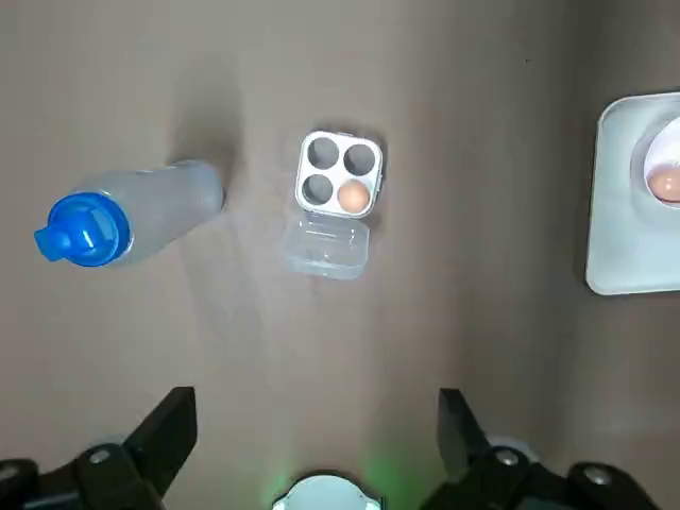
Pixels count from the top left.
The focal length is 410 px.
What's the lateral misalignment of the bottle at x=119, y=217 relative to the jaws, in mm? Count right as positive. -185
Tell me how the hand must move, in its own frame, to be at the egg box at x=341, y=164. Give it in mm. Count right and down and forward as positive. (+1, -126, +395)
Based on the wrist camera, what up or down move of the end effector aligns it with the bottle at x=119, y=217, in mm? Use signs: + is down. -63
